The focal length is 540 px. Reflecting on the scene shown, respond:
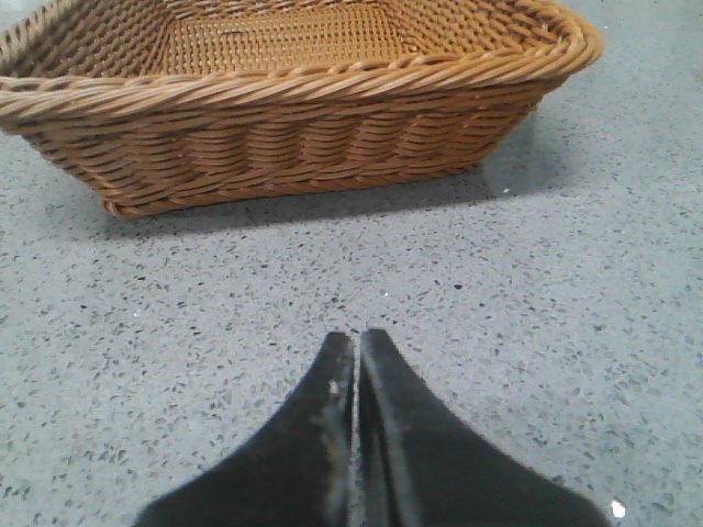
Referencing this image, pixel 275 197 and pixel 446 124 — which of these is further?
pixel 275 197

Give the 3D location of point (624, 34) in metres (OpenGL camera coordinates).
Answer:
(0.206, 0.157, -0.414)

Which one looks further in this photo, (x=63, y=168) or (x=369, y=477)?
(x=63, y=168)

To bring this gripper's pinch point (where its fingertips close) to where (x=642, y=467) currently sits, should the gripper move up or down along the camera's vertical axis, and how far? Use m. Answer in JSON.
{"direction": "down", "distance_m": 0.025}

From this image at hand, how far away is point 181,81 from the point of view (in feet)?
0.585

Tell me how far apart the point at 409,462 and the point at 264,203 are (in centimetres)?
18.9

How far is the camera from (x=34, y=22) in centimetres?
25.1

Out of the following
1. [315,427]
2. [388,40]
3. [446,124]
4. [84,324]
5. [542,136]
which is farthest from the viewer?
[388,40]

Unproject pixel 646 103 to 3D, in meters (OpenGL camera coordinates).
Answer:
(0.168, 0.079, -0.312)

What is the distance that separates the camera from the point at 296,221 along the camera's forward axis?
23.1cm

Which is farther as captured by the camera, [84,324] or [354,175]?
[354,175]

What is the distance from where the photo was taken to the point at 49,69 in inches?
9.58

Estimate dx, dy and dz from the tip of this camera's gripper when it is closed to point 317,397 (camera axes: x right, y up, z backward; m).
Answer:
(-0.005, 0.009, 0.034)

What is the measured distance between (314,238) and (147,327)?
0.236 ft

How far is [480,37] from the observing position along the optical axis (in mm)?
283

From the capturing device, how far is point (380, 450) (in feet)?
0.248

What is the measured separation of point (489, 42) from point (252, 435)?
0.220 metres

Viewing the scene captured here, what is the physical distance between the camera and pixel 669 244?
0.210 meters

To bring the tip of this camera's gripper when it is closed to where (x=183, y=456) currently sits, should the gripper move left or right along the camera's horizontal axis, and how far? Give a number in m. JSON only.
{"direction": "left", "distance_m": 0.045}

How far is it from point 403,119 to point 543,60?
0.171 feet

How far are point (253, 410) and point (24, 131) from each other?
0.392 ft

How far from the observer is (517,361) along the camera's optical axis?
167mm

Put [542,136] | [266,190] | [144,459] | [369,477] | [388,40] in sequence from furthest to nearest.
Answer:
1. [388,40]
2. [542,136]
3. [266,190]
4. [144,459]
5. [369,477]

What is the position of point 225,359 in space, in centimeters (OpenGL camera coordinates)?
(-4.0, -3.7, -17.2)

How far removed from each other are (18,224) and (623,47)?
394mm

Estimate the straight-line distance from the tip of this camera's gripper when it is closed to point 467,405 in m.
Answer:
0.053

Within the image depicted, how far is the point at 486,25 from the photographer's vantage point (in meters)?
0.282
